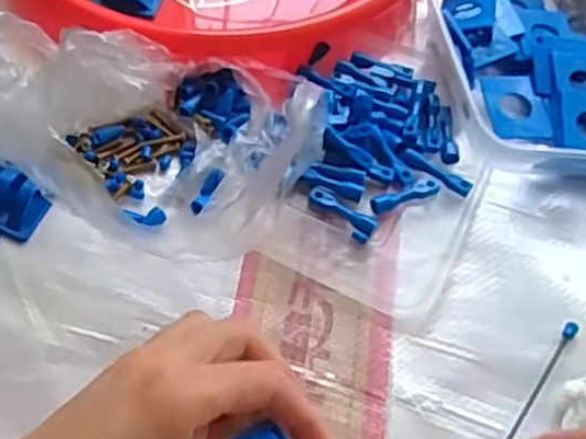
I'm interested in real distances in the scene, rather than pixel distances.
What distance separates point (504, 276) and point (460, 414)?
0.074m

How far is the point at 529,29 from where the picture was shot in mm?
474

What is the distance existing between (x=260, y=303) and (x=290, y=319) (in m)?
0.016

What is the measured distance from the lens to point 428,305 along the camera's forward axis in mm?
382

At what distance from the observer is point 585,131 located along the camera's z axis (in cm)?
44.2

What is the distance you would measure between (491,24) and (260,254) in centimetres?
21.1

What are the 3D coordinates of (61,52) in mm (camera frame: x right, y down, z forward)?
(-123, -89, 371)

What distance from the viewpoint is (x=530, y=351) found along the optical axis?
0.375 m

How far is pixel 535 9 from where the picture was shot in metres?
0.492

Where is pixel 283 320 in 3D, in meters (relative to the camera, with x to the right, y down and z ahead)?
(-0.007, 0.047, 0.367)

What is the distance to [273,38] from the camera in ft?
1.489

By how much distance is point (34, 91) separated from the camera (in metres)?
0.377

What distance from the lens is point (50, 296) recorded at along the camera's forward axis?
1.161 ft

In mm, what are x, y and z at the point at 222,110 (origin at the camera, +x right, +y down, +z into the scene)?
(-40, -62, 415)

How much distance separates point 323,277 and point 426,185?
2.96 inches

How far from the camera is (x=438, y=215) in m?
0.412

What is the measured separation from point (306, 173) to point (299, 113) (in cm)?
6.7

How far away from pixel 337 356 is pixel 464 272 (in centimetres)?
8.2
